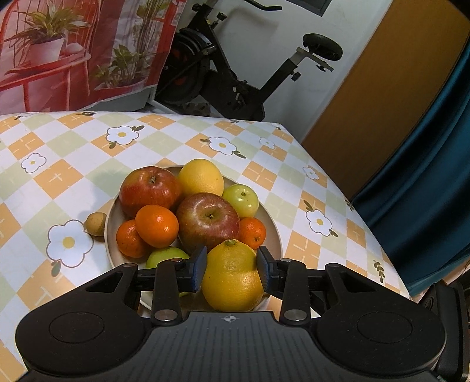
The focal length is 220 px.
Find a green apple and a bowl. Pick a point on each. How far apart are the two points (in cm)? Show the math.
Green apple: at (242, 198), depth ≈ 25.4 cm
Bowl: at (273, 240), depth ≈ 25.6 cm
Difference in the image plane ≈ 6.3 cm
Depth difference = 25.6 − 25.4 = 0.2 cm
Distance = √(difference in the image plane² + depth difference²) = √(6.3² + 0.2²) = 6.3 cm
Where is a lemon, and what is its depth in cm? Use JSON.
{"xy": [231, 285], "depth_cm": 13.6}
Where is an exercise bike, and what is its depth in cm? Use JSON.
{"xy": [186, 77], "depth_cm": 111.9}
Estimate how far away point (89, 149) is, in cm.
26.8
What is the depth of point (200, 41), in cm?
96.0
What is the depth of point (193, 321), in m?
0.06
